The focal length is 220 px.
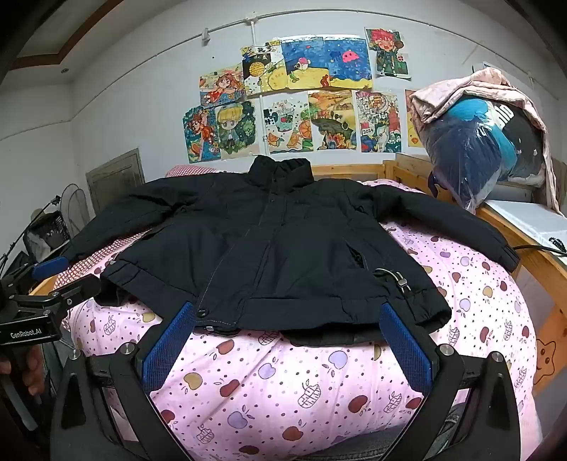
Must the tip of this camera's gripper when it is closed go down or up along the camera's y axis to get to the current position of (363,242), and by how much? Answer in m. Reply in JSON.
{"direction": "up", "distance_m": 0.030}

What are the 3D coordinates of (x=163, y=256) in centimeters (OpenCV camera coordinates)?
(-15.5, 2.3, 24.6)

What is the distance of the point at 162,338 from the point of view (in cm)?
7.2

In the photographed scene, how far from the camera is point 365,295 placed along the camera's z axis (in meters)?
0.205

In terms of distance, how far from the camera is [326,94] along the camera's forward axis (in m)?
1.015

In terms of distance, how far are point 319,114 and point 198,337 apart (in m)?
1.213

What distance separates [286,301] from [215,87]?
1370 mm

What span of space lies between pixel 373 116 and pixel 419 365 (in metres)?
1.290

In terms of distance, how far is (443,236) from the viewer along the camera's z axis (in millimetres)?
311

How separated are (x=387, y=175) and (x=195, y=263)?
112.7cm

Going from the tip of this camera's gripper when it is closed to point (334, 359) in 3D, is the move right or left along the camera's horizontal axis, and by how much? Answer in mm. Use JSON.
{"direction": "right", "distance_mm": 44}

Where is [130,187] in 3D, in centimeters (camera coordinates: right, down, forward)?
(-128.8, -42.4, 144.8)

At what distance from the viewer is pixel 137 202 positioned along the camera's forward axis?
1.665ft

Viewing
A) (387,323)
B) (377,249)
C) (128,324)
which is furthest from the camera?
(377,249)

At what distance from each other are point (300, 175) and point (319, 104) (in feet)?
2.160

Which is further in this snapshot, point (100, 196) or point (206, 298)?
point (100, 196)

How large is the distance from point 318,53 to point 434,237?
119.1cm

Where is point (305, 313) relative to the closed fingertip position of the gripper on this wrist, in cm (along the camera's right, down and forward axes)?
(1.7, 3.2, 6.3)

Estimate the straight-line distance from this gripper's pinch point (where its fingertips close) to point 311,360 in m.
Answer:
0.094

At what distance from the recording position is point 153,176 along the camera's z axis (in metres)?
1.375

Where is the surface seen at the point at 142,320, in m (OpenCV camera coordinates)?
(-0.169, 0.097, 0.205)

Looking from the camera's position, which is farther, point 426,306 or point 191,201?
point 191,201

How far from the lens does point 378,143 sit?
3.583 ft

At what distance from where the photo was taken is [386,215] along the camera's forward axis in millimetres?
447

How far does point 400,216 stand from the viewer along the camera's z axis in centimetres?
41.1

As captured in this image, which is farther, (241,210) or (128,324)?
(241,210)

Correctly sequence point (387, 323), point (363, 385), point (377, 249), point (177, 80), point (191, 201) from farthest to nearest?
1. point (177, 80)
2. point (191, 201)
3. point (377, 249)
4. point (363, 385)
5. point (387, 323)
